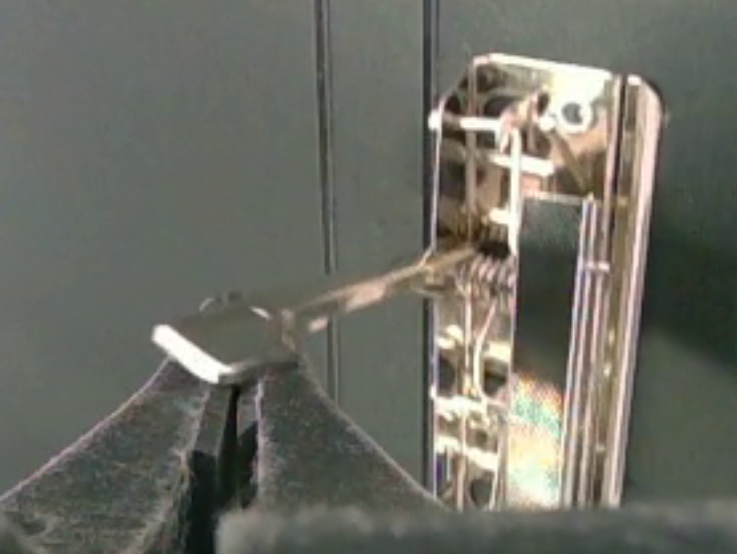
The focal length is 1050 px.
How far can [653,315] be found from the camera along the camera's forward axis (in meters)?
0.157

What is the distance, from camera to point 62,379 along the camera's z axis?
0.250 meters

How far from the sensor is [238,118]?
0.610 feet

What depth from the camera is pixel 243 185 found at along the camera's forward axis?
19.1 centimetres

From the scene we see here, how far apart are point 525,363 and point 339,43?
2.34 inches

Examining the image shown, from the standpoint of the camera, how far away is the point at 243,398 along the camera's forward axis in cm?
10.6

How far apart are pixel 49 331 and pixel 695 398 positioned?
150 mm

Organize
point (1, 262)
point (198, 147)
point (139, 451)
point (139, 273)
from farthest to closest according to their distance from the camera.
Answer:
point (1, 262), point (139, 273), point (198, 147), point (139, 451)

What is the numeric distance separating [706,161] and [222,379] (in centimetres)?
7.5

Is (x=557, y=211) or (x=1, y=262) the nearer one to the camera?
(x=557, y=211)

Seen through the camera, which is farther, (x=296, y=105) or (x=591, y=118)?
(x=296, y=105)

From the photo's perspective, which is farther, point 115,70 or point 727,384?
point 115,70

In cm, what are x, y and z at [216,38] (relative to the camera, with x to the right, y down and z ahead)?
(-2.7, -4.2, 18.1)

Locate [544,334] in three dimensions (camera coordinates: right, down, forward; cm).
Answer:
(2.7, 0.9, 16.6)

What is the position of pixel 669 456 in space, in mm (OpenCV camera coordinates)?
(46, 27, 166)

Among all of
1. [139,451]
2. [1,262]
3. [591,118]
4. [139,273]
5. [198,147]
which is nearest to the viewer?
[139,451]

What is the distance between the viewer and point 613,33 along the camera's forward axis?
143mm

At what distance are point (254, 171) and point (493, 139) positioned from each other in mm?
51

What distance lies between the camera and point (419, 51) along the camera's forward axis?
161 mm

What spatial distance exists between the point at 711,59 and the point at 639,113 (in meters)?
0.012

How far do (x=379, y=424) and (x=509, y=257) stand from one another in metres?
0.049

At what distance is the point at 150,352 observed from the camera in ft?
0.742

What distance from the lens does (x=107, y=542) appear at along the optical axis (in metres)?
0.069
